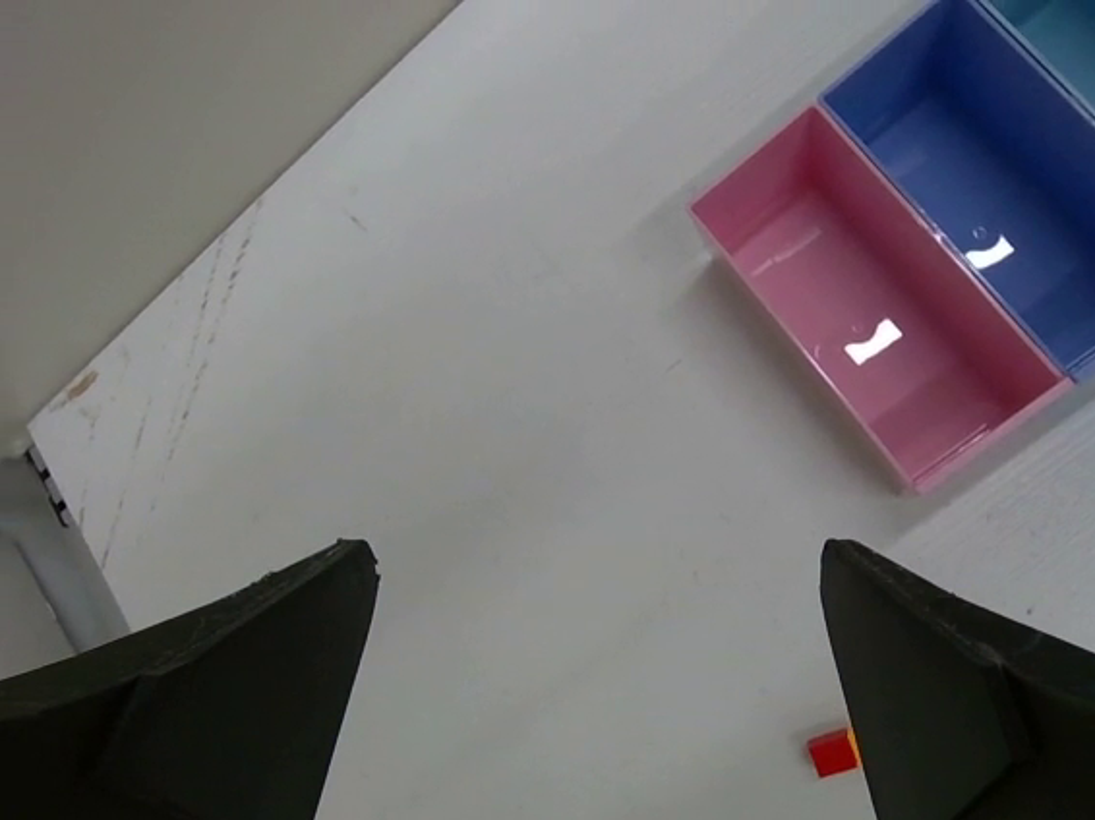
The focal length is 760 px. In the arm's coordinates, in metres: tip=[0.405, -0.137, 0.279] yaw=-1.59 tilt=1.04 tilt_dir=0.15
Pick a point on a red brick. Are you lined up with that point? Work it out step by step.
Red brick: pixel (830, 753)
Going straight down, the gripper lands at: (749, 566)
Offset right in the image ≈ 0.039 m
Offset up in the image ≈ -0.090 m
Image right, in the arm's axes = (cos(yaw), sin(yaw)) = (cos(-1.59), sin(-1.59)) = (-0.019, -1.000)
Image up, in the arm's axes = (-sin(yaw), cos(yaw)) = (1.000, -0.019)
Move = offset right × image right + offset up × image up = 0.039 × (-0.019, -1.000) + (-0.090) × (1.000, -0.019) = (-0.091, -0.037) m
New position = tip + move = (0.405, -0.137) + (-0.091, -0.037) = (0.314, -0.174) m
Distance to move = √((-0.091)² + (-0.037)²) = 0.098 m
Lined up (within 0.02 m)? 0.098 ≥ 0.02, so no
